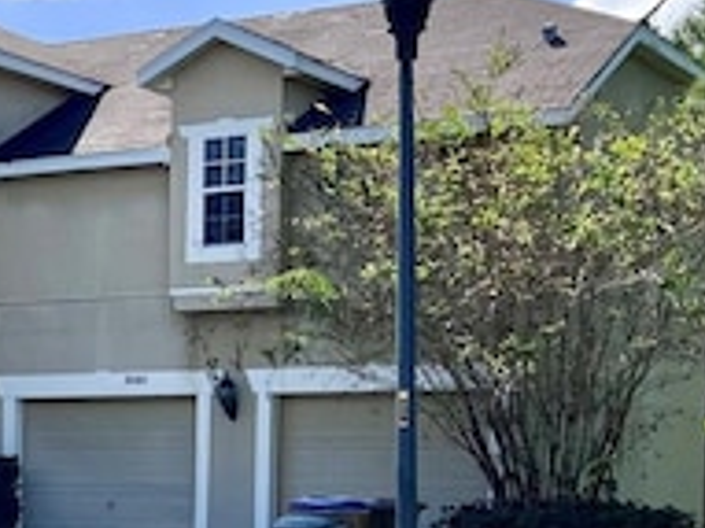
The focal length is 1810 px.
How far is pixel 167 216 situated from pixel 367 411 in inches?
130

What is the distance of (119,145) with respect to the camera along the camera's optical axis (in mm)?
21811

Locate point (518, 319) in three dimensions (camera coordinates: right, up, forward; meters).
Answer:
(1.51, -0.51, 17.21)

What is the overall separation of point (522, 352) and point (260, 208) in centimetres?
403

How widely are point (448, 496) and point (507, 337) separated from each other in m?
3.39

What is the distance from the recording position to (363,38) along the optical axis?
74.9 ft

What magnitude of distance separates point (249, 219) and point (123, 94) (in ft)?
14.4

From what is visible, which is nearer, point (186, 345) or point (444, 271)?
point (444, 271)

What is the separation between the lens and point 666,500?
22112 mm

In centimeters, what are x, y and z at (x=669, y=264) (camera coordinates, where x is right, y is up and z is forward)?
(284, 1, 1698)

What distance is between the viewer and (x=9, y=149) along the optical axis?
22.7 meters

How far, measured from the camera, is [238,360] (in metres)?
20.8

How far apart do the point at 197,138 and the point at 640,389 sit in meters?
5.55

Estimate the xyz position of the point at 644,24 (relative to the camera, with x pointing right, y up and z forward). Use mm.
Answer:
(3270, 2734, 21183)

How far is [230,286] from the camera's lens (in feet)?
65.4

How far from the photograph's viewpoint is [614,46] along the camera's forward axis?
20.5 metres

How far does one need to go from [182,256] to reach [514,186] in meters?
4.88

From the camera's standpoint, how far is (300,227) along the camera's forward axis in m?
18.7

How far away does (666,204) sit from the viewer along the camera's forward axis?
679 inches
